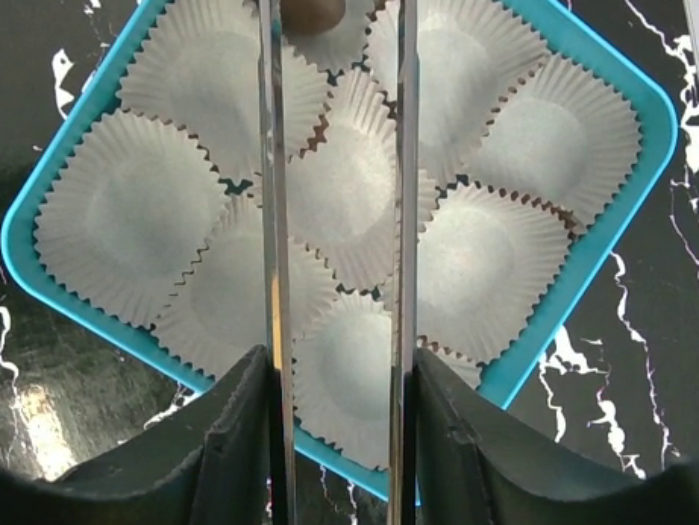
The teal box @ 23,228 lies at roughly 8 in from the camera.
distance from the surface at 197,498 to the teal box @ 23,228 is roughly 7 in
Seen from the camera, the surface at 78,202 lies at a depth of 9 in.
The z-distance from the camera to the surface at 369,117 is 9 in.
